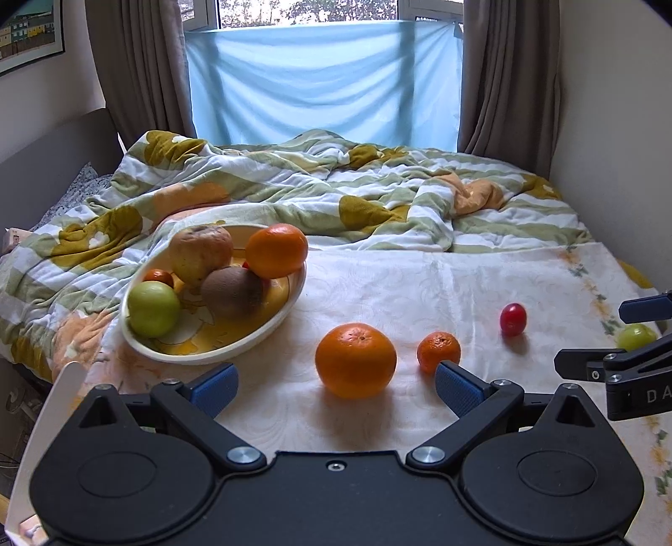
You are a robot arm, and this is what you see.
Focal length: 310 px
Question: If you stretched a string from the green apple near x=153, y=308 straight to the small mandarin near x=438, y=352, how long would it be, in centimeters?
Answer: 24.0

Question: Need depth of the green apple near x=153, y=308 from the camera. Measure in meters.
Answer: 0.242

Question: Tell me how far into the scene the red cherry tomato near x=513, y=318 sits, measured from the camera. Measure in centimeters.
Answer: 25.1

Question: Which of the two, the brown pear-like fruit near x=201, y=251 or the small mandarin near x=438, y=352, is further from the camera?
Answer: brown pear-like fruit

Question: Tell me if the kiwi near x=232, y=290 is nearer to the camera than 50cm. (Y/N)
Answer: Y

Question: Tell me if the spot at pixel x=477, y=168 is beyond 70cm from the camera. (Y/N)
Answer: Y

